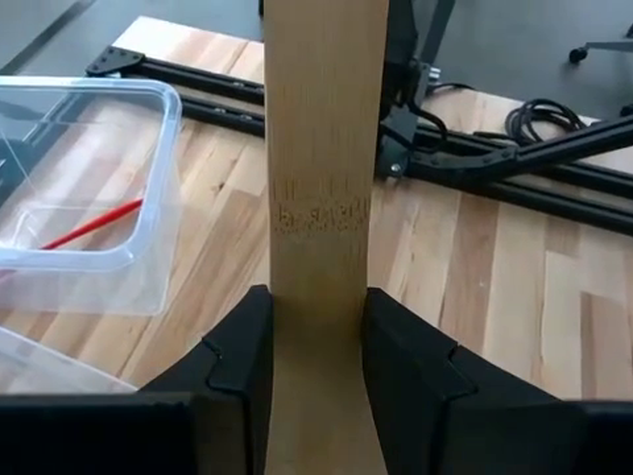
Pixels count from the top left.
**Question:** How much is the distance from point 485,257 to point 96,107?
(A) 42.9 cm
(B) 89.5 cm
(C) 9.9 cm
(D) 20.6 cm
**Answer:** (A) 42.9 cm

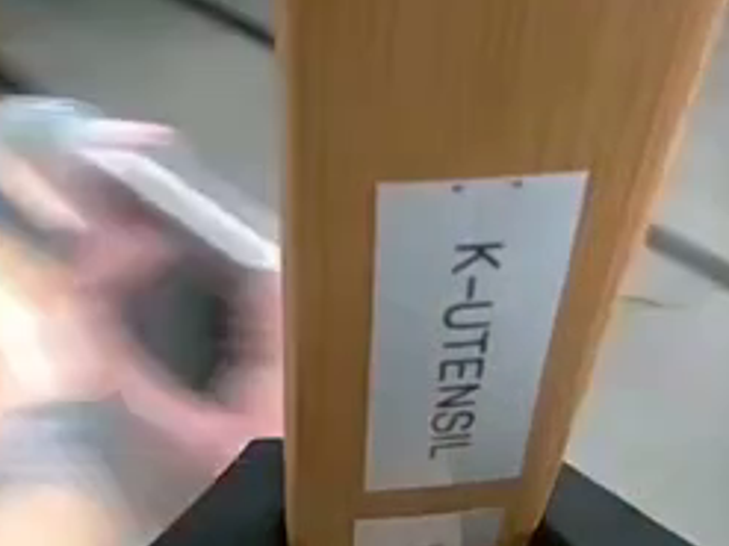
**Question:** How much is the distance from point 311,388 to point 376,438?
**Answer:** 0.7 cm

